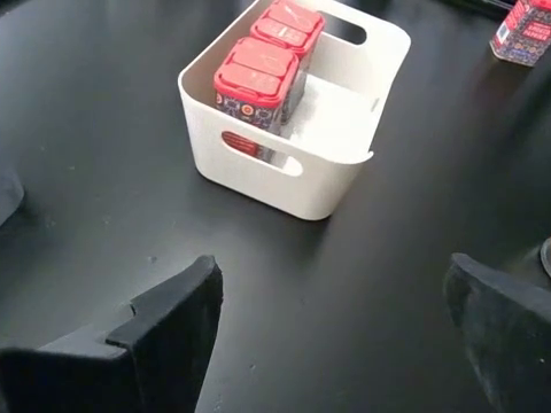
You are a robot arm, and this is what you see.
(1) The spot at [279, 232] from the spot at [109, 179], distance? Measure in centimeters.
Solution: That's roughly 13.7 cm.
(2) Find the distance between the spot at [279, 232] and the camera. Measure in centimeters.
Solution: 28.9 cm from the camera.
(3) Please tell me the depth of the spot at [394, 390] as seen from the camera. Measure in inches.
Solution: The depth is 9.2 in.
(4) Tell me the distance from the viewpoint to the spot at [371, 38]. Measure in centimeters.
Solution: I'd estimate 35.0 cm.
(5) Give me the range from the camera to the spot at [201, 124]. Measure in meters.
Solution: Estimated at 0.252 m.
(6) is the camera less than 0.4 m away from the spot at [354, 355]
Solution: Yes
